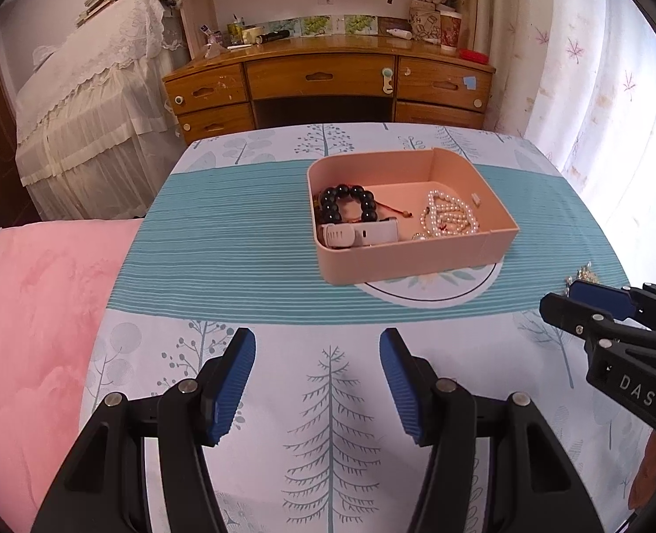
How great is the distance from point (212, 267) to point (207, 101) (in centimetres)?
86.9

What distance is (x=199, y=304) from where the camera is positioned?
0.717 feet

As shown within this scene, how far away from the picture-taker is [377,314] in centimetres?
20.8

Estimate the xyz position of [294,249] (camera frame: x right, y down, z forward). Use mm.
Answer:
(-31, -16, 250)

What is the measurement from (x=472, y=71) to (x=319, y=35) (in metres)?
0.740

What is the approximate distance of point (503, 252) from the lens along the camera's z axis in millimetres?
215

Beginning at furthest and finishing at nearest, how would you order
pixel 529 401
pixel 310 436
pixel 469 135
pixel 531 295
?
1. pixel 469 135
2. pixel 531 295
3. pixel 310 436
4. pixel 529 401

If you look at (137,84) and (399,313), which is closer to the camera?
(399,313)

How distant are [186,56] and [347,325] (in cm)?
132.1

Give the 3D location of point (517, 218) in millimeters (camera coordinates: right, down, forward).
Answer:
(229, -56, 265)

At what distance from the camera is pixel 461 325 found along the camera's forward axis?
19.7 cm

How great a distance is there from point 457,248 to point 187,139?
1.108 m

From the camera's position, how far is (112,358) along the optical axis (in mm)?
183

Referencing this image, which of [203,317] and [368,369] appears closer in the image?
[368,369]

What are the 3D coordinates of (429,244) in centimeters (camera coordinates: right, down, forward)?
(7.5, -1.6, 19.1)

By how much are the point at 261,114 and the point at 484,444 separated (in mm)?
1034

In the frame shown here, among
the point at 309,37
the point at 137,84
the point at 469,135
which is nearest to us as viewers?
the point at 469,135

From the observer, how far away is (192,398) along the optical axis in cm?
6.7

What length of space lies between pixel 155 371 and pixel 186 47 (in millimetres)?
1313

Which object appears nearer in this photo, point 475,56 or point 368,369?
point 368,369

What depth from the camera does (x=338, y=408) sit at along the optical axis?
167mm

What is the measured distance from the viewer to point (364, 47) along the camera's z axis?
25.21 inches

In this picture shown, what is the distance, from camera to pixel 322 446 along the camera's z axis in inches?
5.94
